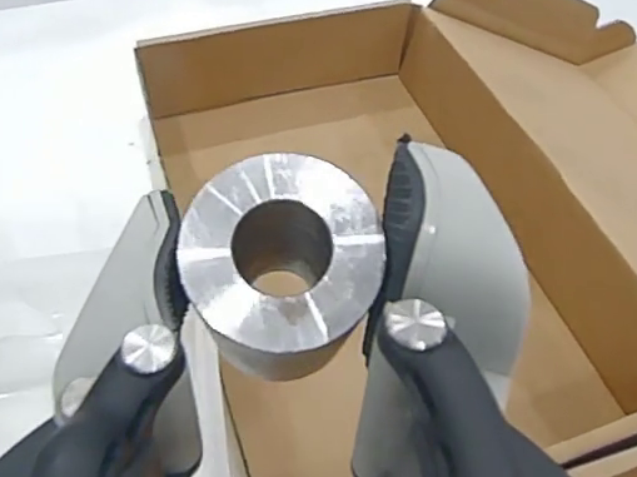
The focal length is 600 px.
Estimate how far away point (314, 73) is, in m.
0.47
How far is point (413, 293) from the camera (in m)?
0.10
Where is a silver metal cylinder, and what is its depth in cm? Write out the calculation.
Location: (204, 247)
Edge pixels: (227, 169), (338, 343)
Apparent size = sqrt((338 - 227)**2 + (343 - 169)**2) = 206 px
Actual size ~ 3.8 cm
Depth = focal length * actual size / apparent size = 600 * 3.8 / 206 = 11.1 cm
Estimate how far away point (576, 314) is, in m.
0.34
